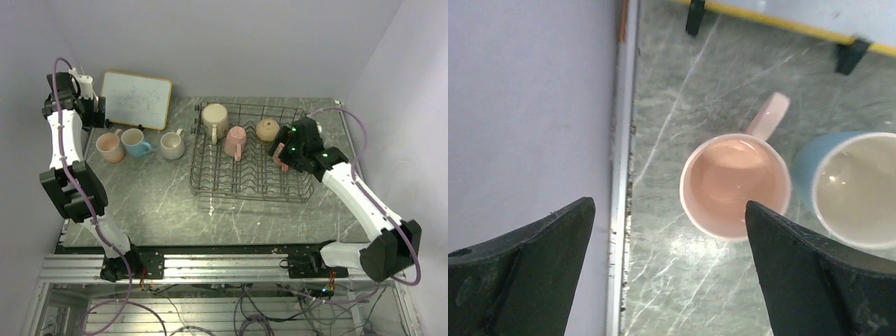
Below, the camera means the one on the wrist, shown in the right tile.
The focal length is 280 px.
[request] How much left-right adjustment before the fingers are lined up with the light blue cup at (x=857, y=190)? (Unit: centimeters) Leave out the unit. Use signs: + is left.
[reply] -18.1
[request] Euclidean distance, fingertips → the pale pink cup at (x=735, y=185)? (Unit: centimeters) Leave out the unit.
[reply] 16.9
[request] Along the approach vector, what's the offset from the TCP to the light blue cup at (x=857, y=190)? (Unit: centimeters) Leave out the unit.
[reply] 7.7
